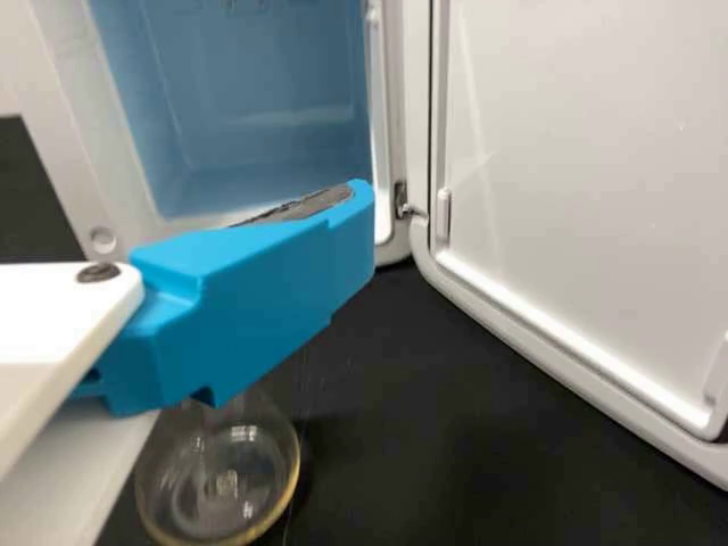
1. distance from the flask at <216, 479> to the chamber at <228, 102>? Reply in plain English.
Estimated: 0.377 metres.
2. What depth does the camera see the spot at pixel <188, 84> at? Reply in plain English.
The spot at pixel <188, 84> sits about 0.490 metres away.
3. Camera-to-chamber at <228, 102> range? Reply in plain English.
It's roughly 0.505 metres from the lens.
